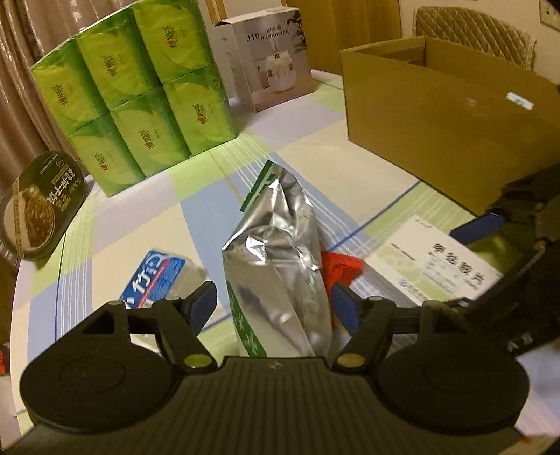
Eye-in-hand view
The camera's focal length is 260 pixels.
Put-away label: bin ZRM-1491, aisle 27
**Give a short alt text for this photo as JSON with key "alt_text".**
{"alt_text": "A black gripper in front of a shiny silver and green package on a table, with other packages and a cardboard box around it"}

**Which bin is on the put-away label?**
Bin ZRM-1491

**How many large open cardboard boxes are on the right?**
There is one large open cardboard box on the right.

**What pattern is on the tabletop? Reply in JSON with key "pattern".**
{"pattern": "stripes"}

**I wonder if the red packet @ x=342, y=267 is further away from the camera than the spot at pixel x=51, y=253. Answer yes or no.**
No.

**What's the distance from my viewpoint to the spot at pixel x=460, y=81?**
From the viewpoint of this photo, the spot at pixel x=460, y=81 is 15.0 centimeters away.

